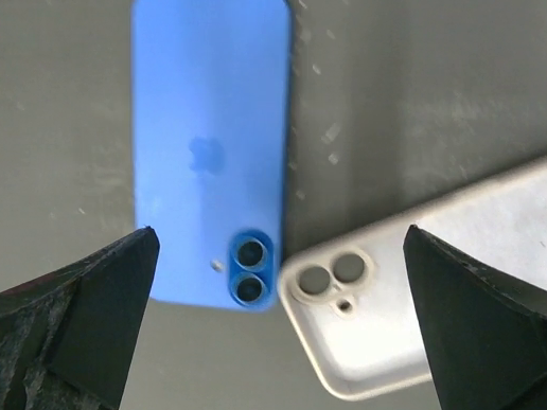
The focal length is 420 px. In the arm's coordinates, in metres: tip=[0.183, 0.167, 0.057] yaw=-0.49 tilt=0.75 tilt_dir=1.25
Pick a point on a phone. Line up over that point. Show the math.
Phone: pixel (210, 48)
Going straight down, the gripper lands at: (297, 211)
Error right in the image ~ -0.038 m
Error up in the image ~ 0.073 m
Image right, in the arm's axes = (cos(yaw), sin(yaw)) = (cos(-0.49), sin(-0.49)) = (0.882, -0.471)
Image up, in the arm's axes = (-sin(yaw), cos(yaw)) = (0.471, 0.882)
Move = error right * image right + error up * image up = -0.038 * (0.882, -0.471) + 0.073 * (0.471, 0.882) = (0.001, 0.082) m
Goal = tip + move = (0.183, 0.167) + (0.001, 0.082) = (0.184, 0.249) m
Length of the move = sqrt(0.001**2 + 0.082**2) = 0.082 m
Lined up before the move (within 0.02 m)? 0.082 >= 0.02, so no
